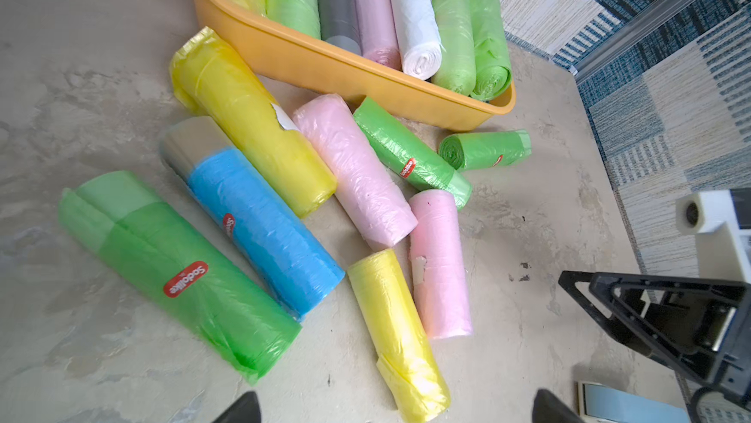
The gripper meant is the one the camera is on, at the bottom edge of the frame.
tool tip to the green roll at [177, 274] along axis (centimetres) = 7.9
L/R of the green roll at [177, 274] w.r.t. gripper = left
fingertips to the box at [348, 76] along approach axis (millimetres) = 228
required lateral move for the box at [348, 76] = left
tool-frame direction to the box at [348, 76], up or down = up
